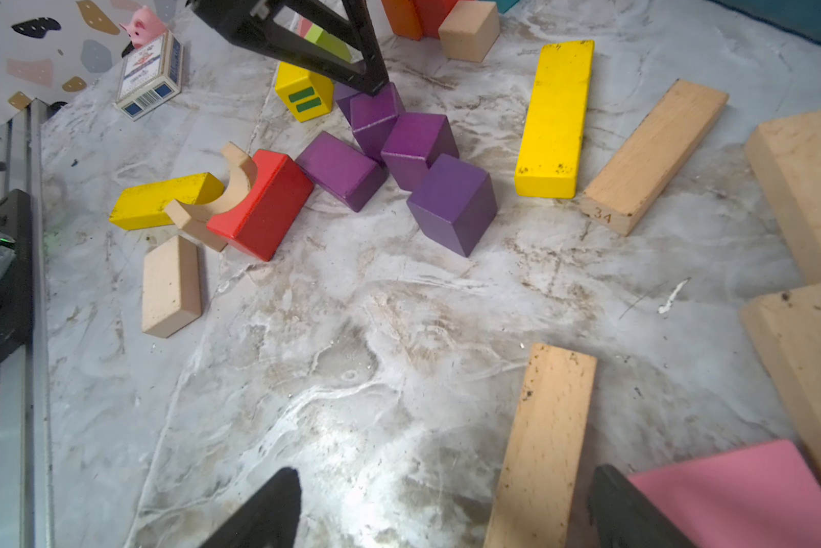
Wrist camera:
Operator: Which horizontal direction does the small yellow cube at x=306, y=91 take toward the pink block at x=745, y=500 in this image, right or left?
Robot: right
Operator: Getting the purple brick at x=452, y=204 to the red arch block at x=255, y=225 means moving it which way on screen, right or left?
Robot: left
Operator: In this photo, which way must the small yellow cube at x=306, y=91 travel vertically to reach the red arch block at x=255, y=225: up or down?
Robot: down
